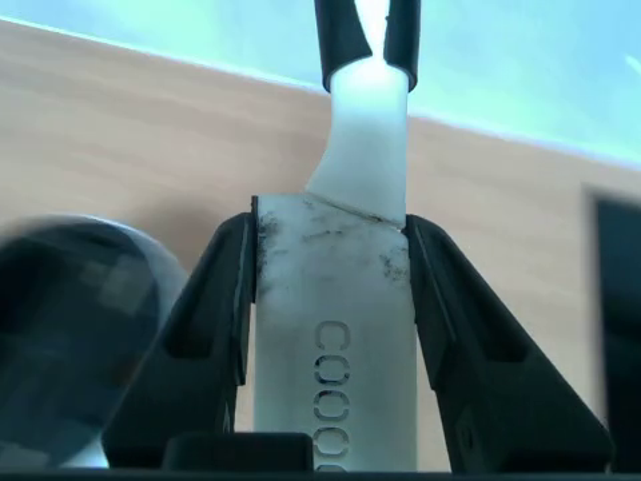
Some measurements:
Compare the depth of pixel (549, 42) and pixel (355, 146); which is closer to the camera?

Pixel (355, 146) is closer.

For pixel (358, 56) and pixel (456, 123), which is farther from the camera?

I think pixel (456, 123).

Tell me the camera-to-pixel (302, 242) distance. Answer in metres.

Looks like 0.124 m.

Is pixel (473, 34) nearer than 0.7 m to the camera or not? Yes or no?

Yes

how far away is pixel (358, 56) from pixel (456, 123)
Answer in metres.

Best guess: 0.498 m.

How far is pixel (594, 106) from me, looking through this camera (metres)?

Maybe 0.541 m.

